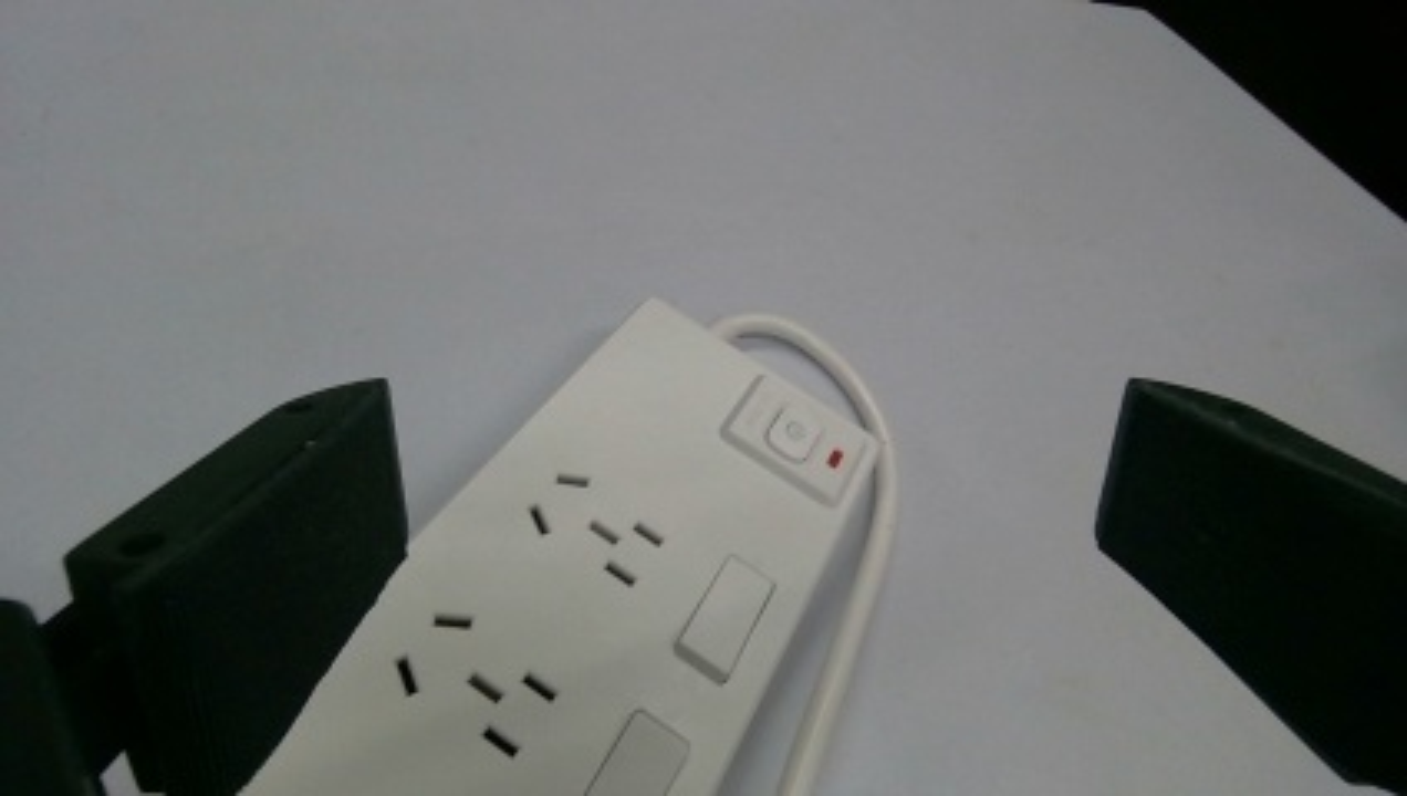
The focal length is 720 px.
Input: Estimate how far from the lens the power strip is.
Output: 15.4 cm.
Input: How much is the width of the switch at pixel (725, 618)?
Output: 1.4 cm.
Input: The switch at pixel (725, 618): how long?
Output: 2.8 cm.
